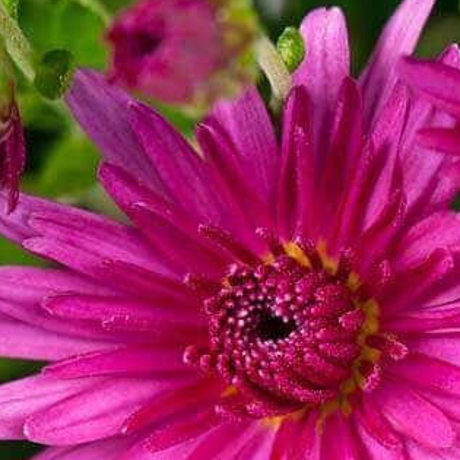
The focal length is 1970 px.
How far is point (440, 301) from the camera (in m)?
0.205
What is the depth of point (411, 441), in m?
0.204
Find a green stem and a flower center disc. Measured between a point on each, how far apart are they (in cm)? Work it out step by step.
Green stem: pixel (273, 70), depth ≈ 19.9 cm
Flower center disc: pixel (284, 332), depth ≈ 21.1 cm
Difference across the image ≈ 2.7 cm
Depth difference = 21.1 − 19.9 = 1.2 cm
Distance = √(difference across the image² + depth difference²) = √(2.7² + 1.2²) = 3.0 cm
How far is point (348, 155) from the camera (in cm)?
20.5
